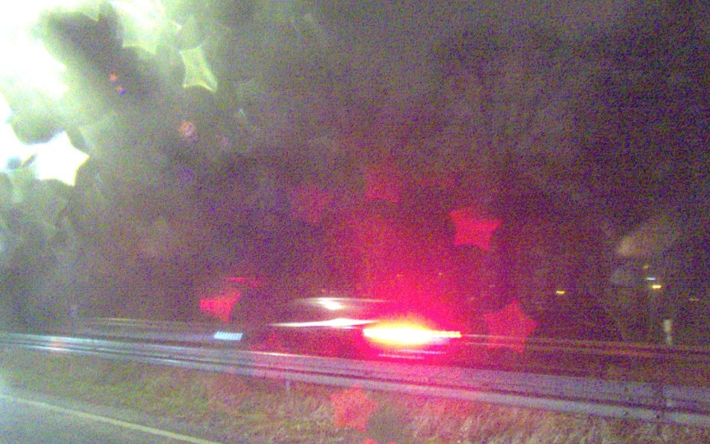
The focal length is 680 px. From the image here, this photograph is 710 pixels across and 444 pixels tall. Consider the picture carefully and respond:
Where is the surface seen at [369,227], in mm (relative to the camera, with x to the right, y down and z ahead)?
(551, 228, 26468)

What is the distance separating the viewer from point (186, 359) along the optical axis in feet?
28.7

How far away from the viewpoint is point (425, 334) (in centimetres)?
1009

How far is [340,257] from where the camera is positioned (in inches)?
974

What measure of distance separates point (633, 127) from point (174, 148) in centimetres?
2512

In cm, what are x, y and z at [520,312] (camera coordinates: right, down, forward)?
(491, 268, 2100)

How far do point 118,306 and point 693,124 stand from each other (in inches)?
1105

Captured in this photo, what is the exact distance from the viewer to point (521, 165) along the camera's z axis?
137 ft

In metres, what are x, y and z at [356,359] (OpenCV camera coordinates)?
(0.01, 1.59, 8.04)

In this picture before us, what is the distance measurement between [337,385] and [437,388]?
129 cm

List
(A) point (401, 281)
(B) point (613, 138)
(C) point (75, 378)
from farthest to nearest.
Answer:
(B) point (613, 138) > (A) point (401, 281) > (C) point (75, 378)

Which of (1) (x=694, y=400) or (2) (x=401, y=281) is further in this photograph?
(2) (x=401, y=281)

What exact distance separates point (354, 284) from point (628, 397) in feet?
68.9

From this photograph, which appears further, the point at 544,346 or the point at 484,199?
the point at 484,199

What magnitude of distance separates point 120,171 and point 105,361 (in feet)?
104

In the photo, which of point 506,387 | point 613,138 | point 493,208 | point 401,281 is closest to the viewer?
point 506,387

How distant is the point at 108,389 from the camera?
9193 mm

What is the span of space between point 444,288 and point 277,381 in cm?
1475

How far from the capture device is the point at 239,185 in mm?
49533

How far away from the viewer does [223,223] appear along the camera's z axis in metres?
55.8

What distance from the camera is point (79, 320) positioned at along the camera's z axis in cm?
3485

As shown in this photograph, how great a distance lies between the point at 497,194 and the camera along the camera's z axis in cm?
4324
